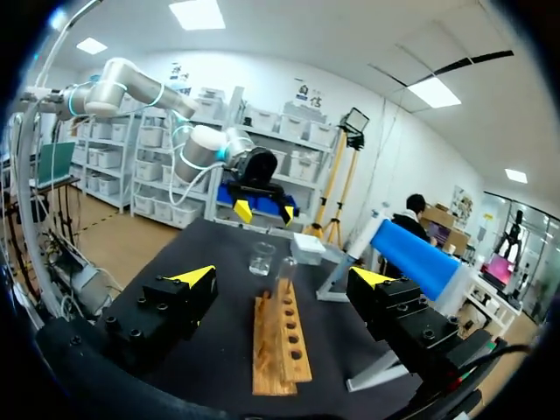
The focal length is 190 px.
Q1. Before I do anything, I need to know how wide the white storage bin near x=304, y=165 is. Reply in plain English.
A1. 276 millimetres

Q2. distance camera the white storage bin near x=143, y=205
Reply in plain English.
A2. Maybe 1835 millimetres.

